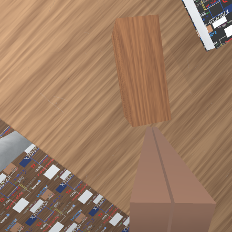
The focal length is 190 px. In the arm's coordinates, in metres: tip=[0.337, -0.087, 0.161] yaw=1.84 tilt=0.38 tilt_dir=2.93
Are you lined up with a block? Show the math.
Block: at (141, 70)
Spot straight below the gripper: (119, 104)
Offset right in the picture ≈ 0.015 m
Offset up in the picture ≈ 0.045 m
Picture right, in the arm's axes = (cos(yaw), sin(yaw)) = (cos(1.84), sin(1.84)) = (-0.266, 0.964)
Picture up, in the arm's axes = (-sin(yaw), cos(yaw)) = (-0.964, -0.266)
Move = offset right × picture right + offset up × picture up = 0.015 × (-0.266, 0.964) + 0.045 × (-0.964, -0.266) = (-0.047, 0.002) m
Target = tip + move = (0.337, -0.087) + (-0.047, 0.002) = (0.290, -0.085) m
Length of the move = √((-0.047)² + 0.002²) = 0.047 m
Lined up (within 0.02 m)? 0.047 ≥ 0.02, so no
